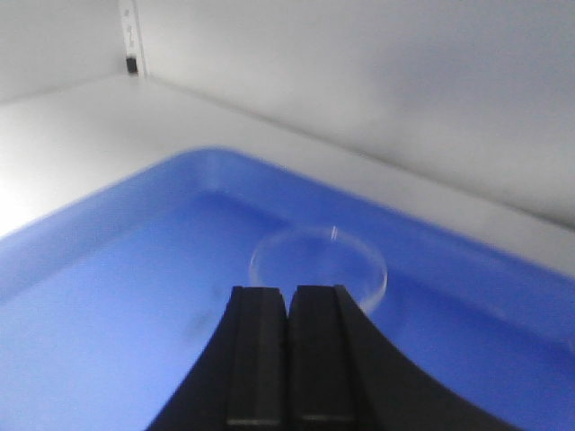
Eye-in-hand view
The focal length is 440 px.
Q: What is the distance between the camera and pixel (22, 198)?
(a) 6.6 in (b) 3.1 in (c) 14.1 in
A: (c) 14.1 in
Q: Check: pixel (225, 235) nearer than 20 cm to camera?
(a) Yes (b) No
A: (b) No
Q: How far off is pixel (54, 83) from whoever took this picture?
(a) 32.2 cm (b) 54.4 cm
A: (b) 54.4 cm
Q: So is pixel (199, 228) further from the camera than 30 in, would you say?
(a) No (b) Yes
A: (a) No
